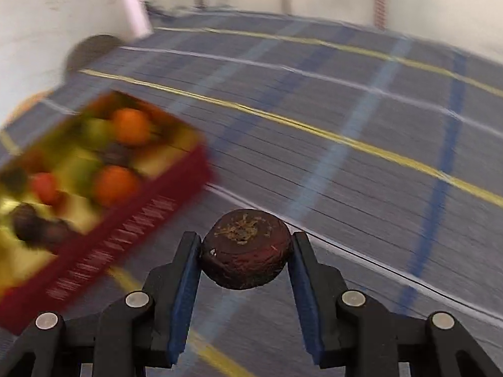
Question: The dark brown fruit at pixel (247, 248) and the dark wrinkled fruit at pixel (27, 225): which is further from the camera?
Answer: The dark wrinkled fruit.

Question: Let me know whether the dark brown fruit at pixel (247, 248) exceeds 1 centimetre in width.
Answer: Yes.

